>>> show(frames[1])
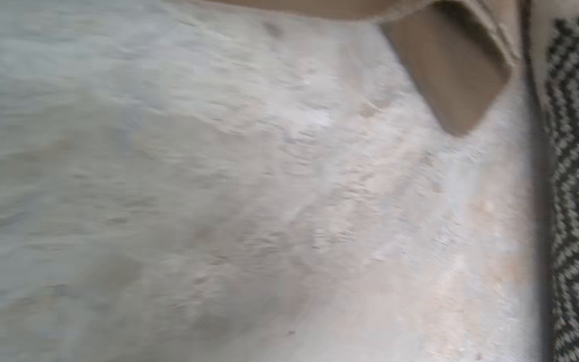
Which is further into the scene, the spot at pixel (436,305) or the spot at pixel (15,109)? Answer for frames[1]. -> Between the spot at pixel (436,305) and the spot at pixel (15,109), the greater distance from the camera belongs to the spot at pixel (436,305).
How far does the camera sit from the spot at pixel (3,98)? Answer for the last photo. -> The spot at pixel (3,98) is at a depth of 11.1 cm.
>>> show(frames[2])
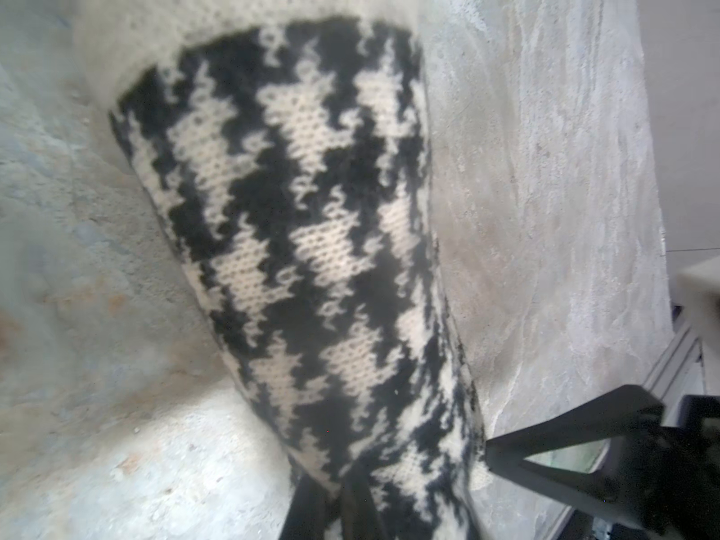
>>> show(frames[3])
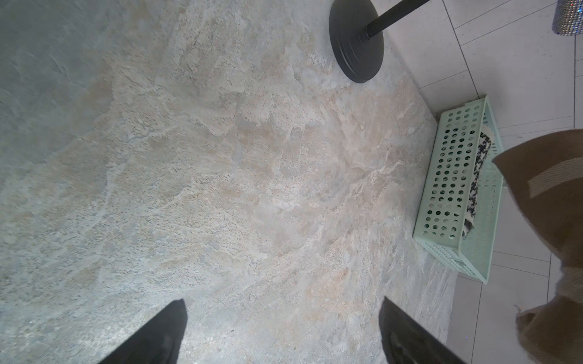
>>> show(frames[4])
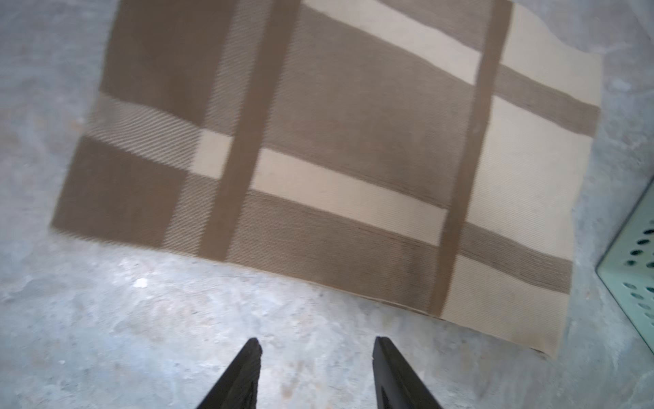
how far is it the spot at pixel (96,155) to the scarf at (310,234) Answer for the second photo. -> Straight-line distance, the spot at pixel (96,155) to the scarf at (310,234): 9.3 cm.
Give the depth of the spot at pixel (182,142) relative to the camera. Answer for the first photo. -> The image puts the spot at pixel (182,142) at a depth of 12.2 cm.
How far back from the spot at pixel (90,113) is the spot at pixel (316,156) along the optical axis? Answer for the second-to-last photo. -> Relative to the spot at pixel (90,113), the spot at pixel (316,156) is further back by 12.4 cm.
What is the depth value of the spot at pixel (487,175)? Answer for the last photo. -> The distance between the lens and the spot at pixel (487,175) is 23.4 cm.
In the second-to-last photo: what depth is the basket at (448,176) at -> The image puts the basket at (448,176) at a depth of 42.3 cm.
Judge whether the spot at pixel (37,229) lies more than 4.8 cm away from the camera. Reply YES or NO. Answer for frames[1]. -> YES
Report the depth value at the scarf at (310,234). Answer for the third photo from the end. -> The image puts the scarf at (310,234) at a depth of 6.1 cm.
